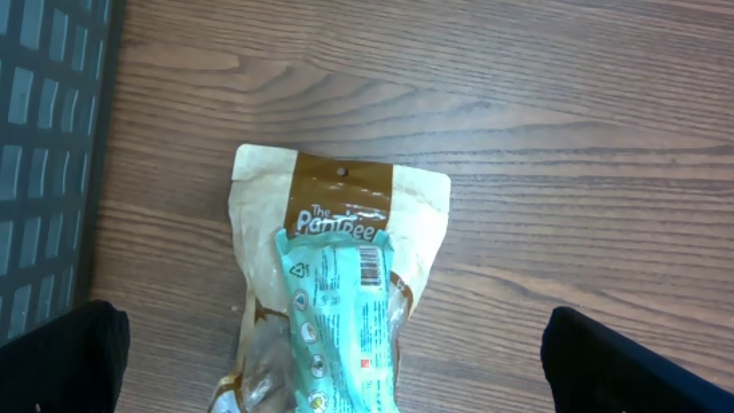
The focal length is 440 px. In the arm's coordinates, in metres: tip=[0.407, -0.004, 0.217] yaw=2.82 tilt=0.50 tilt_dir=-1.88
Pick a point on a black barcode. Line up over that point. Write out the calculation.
Black barcode: at (369, 251)
Going straight down, the gripper lands at: (330, 238)
Offset right in the picture ≈ 0.025 m
Offset up in the picture ≈ -0.008 m
Picture right, in the arm's axes = (cos(yaw), sin(yaw)) = (cos(2.82), sin(2.82)) = (-0.949, 0.316)
Picture up, in the arm's axes = (-sin(yaw), cos(yaw)) = (-0.316, -0.949)
Move = offset right × picture right + offset up × picture up = 0.025 × (-0.949, 0.316) + (-0.008) × (-0.316, -0.949) = (-0.021, 0.015) m
Target = tip + move = (0.407, -0.004) + (-0.021, 0.015) = (0.386, 0.011) m
Distance to move = √((-0.021)² + 0.015²) = 0.026 m
Lined up already (within 0.02 m)? 0.026 ≥ 0.02, so no
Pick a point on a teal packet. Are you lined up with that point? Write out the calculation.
Teal packet: at (336, 266)
Going straight down, the gripper lands at: (330, 238)
Offset right in the picture ≈ 0.003 m
Offset up in the picture ≈ -0.016 m
Picture right, in the arm's axes = (cos(yaw), sin(yaw)) = (cos(2.82), sin(2.82)) = (-0.949, 0.316)
Picture up, in the arm's axes = (-sin(yaw), cos(yaw)) = (-0.316, -0.949)
Move = offset right × picture right + offset up × picture up = 0.003 × (-0.949, 0.316) + (-0.016) × (-0.316, -0.949) = (0.002, 0.016) m
Target = tip + move = (0.407, -0.004) + (0.002, 0.016) = (0.409, 0.012) m
Distance to move = √(0.002² + 0.016²) = 0.016 m
Lined up (within 0.02 m)? 0.016 < 0.02, so yes
